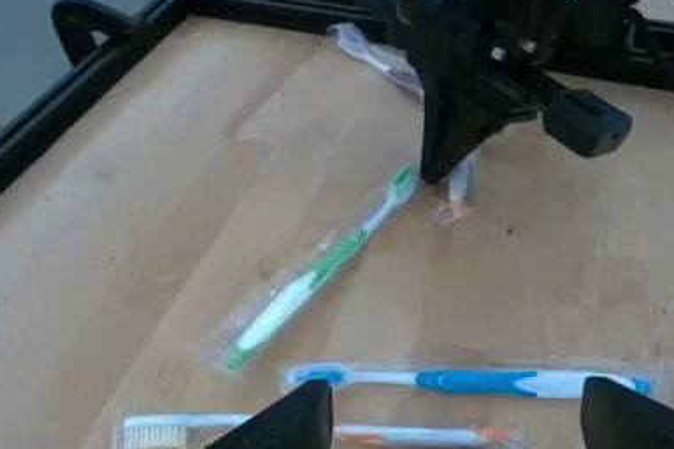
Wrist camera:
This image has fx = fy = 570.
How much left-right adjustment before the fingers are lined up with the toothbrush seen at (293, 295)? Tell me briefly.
About 0.072 meters left.

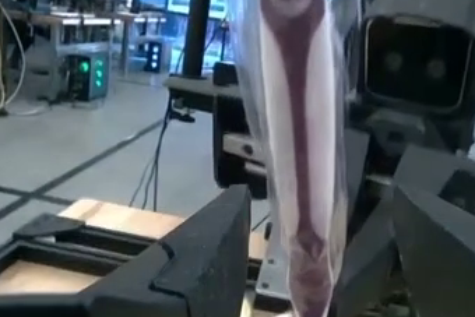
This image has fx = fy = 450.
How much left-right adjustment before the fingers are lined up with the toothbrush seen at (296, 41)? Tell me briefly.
About 0.006 meters left.

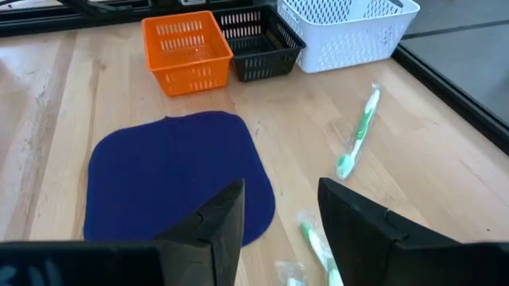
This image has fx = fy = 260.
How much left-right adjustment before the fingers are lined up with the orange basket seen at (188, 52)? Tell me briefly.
About 0.130 meters left.

